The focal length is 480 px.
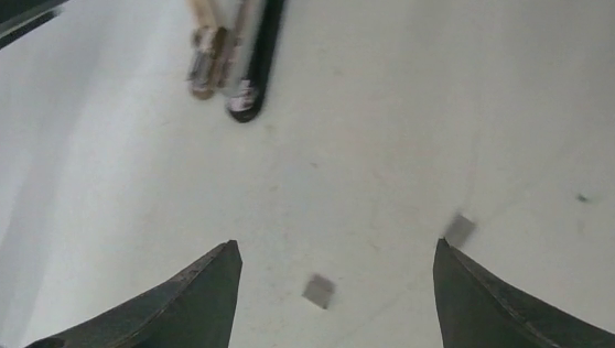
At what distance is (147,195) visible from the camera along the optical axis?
44.8 cm

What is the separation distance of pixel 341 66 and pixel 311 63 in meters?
0.03

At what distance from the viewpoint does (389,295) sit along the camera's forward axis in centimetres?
30.4

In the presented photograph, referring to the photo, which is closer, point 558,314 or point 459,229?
point 558,314

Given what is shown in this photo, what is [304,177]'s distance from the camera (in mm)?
365

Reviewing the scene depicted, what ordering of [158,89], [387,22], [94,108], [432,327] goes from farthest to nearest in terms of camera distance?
[94,108] → [158,89] → [387,22] → [432,327]

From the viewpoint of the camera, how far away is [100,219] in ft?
1.54

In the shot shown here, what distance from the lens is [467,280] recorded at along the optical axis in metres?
0.11

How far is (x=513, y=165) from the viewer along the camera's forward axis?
0.946 feet

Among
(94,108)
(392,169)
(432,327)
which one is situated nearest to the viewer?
(432,327)

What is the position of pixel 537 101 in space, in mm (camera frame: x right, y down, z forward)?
(145, -45, 292)

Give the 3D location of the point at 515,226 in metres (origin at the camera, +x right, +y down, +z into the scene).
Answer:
(0.125, 0.032, 0.277)

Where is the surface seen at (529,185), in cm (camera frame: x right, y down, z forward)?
(13.5, 0.7, 28.0)

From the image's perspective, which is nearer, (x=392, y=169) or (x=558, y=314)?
(x=558, y=314)

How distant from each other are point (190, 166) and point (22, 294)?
240 mm

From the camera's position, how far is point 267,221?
0.37 m

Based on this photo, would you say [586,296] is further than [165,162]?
No

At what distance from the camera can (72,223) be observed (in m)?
0.49

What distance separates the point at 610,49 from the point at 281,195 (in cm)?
24.2

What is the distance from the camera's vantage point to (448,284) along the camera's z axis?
0.13 meters

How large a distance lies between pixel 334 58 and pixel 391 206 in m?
0.13

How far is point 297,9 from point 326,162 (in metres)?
0.15

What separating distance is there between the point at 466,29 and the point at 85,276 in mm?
400
